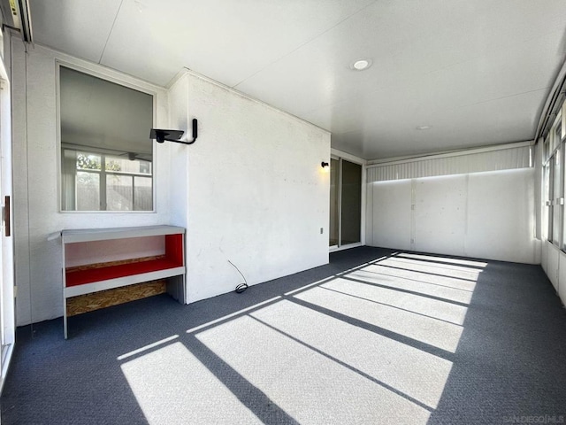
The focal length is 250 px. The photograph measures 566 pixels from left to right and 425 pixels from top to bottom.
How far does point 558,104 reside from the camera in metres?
3.35

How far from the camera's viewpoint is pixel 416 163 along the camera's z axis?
675cm

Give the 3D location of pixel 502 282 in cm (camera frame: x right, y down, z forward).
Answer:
(351, 112, 392)

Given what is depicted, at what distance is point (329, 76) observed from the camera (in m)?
2.95

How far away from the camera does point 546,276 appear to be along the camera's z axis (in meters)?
4.28

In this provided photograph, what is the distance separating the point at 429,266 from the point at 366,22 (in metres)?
4.56

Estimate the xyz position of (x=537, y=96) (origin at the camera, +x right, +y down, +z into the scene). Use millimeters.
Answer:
(3413, -1561, 3291)

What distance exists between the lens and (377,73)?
2.88 meters

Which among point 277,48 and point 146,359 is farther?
point 277,48

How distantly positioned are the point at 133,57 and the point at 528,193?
758 centimetres

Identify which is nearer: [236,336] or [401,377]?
[401,377]

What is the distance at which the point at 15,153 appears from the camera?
7.63 ft

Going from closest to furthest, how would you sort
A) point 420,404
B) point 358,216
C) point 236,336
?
point 420,404 → point 236,336 → point 358,216

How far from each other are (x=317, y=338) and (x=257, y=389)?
778mm

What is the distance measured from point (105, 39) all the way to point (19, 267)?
2.34 meters

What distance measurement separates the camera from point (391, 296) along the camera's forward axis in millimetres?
3262

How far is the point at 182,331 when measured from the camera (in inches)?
91.7

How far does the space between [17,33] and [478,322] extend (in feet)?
17.5

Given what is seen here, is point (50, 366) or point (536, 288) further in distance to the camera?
point (536, 288)

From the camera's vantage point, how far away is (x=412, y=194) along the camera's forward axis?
273 inches

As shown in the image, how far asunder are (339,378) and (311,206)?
3235mm

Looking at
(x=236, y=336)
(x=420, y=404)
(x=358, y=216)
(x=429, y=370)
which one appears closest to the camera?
(x=420, y=404)

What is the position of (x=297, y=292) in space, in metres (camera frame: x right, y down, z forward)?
(0.20, 1.11, 3.39)
